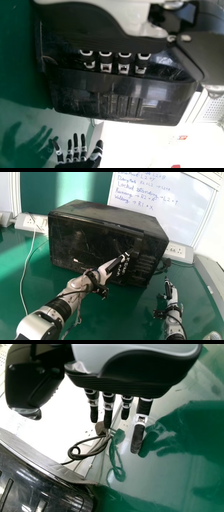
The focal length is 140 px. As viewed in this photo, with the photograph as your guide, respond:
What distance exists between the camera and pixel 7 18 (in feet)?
0.373

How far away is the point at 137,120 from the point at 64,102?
136mm

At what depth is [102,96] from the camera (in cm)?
22.0

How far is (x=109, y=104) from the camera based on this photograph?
22.3 centimetres

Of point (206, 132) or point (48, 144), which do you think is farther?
point (206, 132)

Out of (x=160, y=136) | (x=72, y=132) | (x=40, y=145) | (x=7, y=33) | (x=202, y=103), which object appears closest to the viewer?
(x=7, y=33)

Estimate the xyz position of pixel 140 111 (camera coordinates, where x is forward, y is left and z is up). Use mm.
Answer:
(222, -42, -50)

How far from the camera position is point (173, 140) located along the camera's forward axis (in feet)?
2.651

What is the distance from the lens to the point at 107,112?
234mm

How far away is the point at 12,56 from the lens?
0.445 ft

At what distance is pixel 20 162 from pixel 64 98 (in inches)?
5.35

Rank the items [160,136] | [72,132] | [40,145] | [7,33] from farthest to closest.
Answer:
[160,136] > [72,132] > [40,145] > [7,33]

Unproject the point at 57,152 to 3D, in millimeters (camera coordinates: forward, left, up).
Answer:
(261, 127, -159)

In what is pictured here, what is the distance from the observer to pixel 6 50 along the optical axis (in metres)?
0.125

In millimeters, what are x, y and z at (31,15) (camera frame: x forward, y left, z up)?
(151, 114, 89)

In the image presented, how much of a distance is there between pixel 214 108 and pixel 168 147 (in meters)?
0.439

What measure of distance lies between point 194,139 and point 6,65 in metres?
1.032

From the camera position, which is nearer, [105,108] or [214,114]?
[105,108]

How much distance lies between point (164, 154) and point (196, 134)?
0.973ft

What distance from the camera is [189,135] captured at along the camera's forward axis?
0.769 metres

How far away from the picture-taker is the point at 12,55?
0.444ft

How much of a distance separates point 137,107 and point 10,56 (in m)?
0.196

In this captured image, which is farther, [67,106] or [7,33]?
[67,106]
